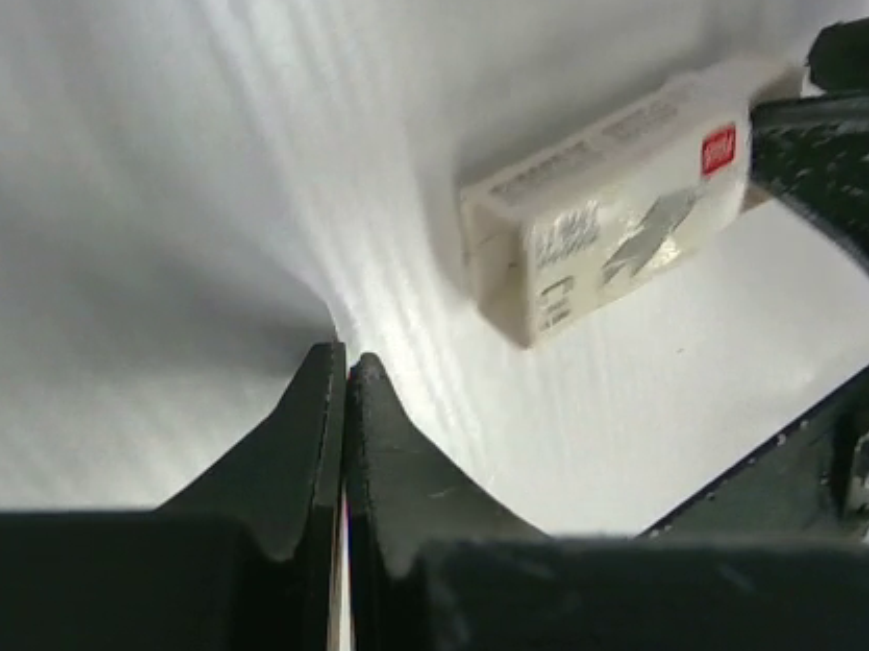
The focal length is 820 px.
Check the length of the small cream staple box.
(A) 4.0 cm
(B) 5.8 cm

B

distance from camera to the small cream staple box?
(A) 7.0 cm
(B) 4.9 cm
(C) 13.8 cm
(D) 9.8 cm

C

